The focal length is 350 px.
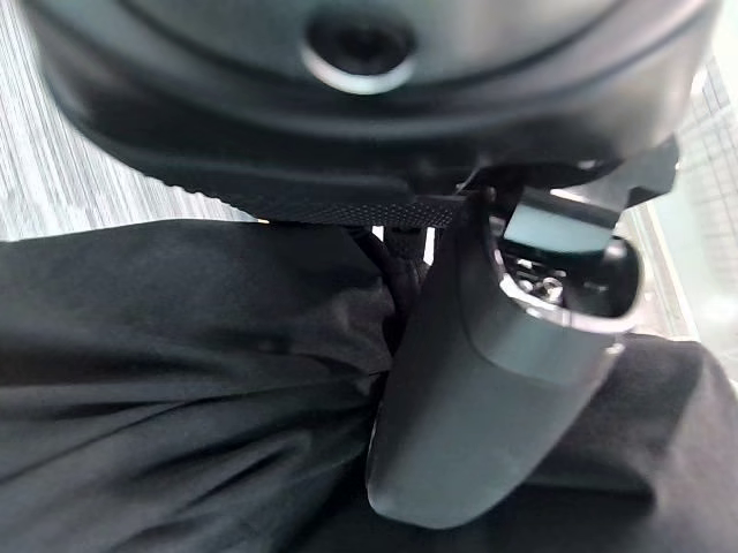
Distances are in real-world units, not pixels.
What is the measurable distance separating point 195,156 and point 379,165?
3.2cm

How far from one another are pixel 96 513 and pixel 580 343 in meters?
0.127

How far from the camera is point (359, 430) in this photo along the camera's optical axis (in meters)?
0.096

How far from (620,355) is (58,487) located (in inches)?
6.72

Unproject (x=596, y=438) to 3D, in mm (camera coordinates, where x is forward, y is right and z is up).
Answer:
(105, 63, -44)

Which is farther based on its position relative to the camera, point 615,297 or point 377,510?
point 377,510

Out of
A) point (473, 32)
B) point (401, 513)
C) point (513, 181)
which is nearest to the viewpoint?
point (473, 32)

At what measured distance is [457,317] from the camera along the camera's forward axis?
7.2 cm

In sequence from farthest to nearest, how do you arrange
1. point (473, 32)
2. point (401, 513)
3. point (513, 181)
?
point (401, 513) → point (513, 181) → point (473, 32)

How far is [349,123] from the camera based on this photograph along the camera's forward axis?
0.054 m

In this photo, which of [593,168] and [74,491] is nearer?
[593,168]

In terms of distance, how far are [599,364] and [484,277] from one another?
30 mm

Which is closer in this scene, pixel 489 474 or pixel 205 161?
pixel 205 161

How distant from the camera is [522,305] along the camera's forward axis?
6.1cm

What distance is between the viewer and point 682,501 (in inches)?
3.75

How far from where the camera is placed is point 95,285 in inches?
4.19

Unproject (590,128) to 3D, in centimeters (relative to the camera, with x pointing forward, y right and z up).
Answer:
(5.4, 3.2, 2.5)

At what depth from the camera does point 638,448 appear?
10.3cm

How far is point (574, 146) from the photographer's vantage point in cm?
5.7

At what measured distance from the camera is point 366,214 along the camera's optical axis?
88 millimetres

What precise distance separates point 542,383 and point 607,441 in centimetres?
5.6

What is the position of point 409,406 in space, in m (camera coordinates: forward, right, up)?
(0.086, 0.006, -0.028)
